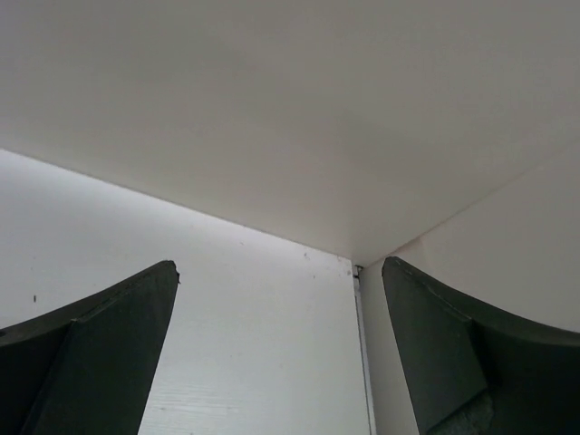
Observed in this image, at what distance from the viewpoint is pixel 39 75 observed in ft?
1.280

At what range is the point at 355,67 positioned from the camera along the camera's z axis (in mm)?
387

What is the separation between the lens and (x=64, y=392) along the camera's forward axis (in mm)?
77

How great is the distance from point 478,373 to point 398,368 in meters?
0.622

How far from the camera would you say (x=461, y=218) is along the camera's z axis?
1.983ft

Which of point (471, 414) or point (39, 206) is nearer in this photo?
point (471, 414)

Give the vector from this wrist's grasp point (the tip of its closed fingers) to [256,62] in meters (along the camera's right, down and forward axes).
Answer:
(-0.032, -0.187, 0.233)

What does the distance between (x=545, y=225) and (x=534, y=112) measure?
0.156 m

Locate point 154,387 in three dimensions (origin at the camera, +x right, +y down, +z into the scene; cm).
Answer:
(-16.8, 20.4, 43.3)

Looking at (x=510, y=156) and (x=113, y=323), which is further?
(x=510, y=156)

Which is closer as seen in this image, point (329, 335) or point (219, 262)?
point (219, 262)

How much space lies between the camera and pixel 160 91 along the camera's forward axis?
0.409 meters

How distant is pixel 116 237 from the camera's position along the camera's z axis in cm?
50.2

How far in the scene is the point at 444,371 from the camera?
0.294ft

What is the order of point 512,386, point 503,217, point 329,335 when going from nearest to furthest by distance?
point 512,386 → point 503,217 → point 329,335

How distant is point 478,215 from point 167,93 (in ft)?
1.633

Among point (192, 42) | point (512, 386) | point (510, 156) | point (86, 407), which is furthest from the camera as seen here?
point (510, 156)

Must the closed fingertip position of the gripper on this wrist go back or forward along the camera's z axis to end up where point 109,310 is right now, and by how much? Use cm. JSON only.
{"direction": "back", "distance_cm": 5.4}

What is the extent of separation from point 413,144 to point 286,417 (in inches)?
16.53

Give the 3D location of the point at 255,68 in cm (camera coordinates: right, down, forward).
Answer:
(-4.0, -16.4, 38.7)

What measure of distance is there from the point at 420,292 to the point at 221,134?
402mm

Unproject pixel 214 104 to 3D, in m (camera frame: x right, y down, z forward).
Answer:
(-0.092, -0.137, 0.425)

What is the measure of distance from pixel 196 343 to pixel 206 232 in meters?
0.178

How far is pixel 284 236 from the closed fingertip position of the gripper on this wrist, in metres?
0.517

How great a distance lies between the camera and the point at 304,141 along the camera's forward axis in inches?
18.67

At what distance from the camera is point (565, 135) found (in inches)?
18.33

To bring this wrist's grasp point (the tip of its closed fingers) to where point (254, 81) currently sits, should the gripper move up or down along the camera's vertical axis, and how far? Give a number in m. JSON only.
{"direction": "up", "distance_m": 0.175}
